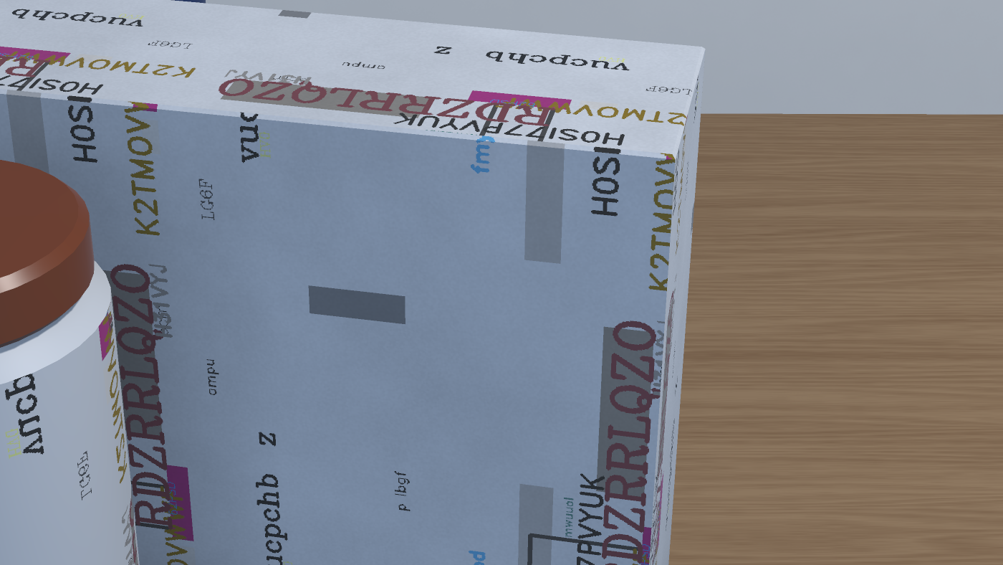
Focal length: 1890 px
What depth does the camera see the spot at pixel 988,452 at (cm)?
The camera is 57.4 cm from the spot at pixel 988,452.
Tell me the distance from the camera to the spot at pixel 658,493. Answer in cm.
Approximately 45.4 cm.
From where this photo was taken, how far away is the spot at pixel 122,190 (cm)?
Approximately 42.6 cm.
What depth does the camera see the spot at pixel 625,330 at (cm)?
Close to 41.8 cm.
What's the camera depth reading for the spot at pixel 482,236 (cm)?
The depth is 41.3 cm.
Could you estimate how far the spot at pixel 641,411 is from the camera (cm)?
Roughly 42.7 cm from the viewpoint.
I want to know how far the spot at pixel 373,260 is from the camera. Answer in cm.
That's 42.2 cm.
